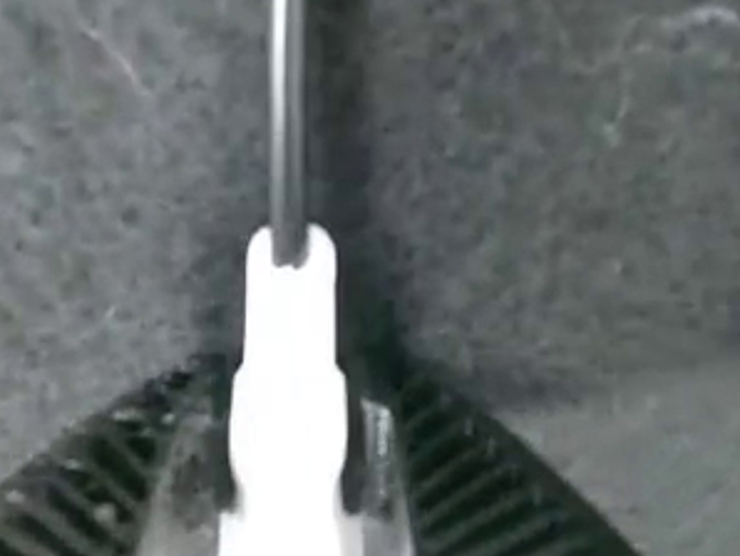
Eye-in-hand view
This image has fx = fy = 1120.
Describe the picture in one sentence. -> A white item with a thin, shiny, grey rod-like part sticking out of it is seen between black ribbed gripper fingers, against a mottled grey surface.
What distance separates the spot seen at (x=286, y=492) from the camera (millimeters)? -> 110mm
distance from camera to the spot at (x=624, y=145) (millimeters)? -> 95mm
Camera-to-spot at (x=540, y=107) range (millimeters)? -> 93mm
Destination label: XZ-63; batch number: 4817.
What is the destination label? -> XZ-63
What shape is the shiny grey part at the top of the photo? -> Long, thin and straight
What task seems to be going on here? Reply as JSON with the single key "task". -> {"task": "holding or handling a white item with a thin metallic-looking rod over a grey surface"}
